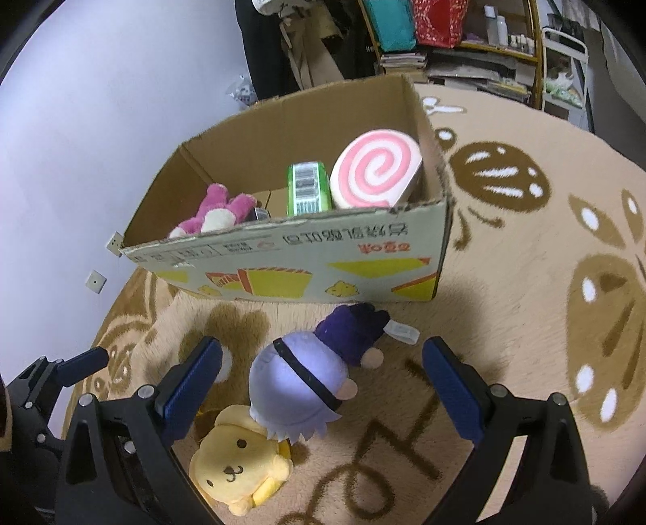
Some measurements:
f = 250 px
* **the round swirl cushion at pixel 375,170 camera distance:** 16 centimeters
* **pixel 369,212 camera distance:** 9 centimeters
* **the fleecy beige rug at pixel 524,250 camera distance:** 16 centimeters
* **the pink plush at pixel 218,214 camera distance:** 24 centimeters
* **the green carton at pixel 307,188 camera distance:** 16 centimeters
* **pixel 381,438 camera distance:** 14 centimeters
